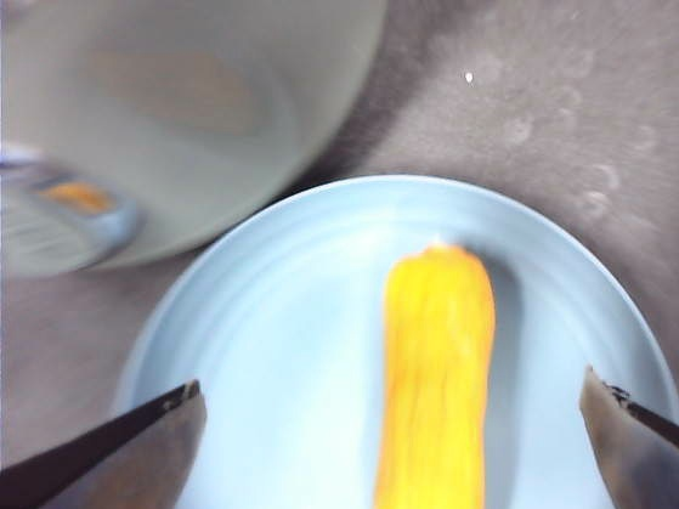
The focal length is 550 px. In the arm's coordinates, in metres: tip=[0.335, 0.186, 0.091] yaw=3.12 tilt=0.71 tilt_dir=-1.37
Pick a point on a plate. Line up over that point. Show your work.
Plate: pixel (271, 318)
Going straight down, the gripper lands at: (422, 414)
Error right in the picture ≈ -0.068 m
Error up in the picture ≈ 0.043 m
Picture right, in the arm's axes = (cos(yaw), sin(yaw)) = (cos(3.12), sin(3.12)) = (-1.000, 0.022)
Picture up, in the arm's axes = (-sin(yaw), cos(yaw)) = (-0.022, -1.000)
Move = error right · picture right + error up · picture up = -0.068 · (-1.000, 0.022) + 0.043 · (-0.022, -1.000) = (0.067, -0.044) m
Goal = tip + move = (0.335, 0.186) + (0.067, -0.044) = (0.402, 0.142) m
Distance to move = √(0.067² + (-0.044)²) = 0.080 m
Lined up already (within 0.02 m)? 0.080 ≥ 0.02, so no
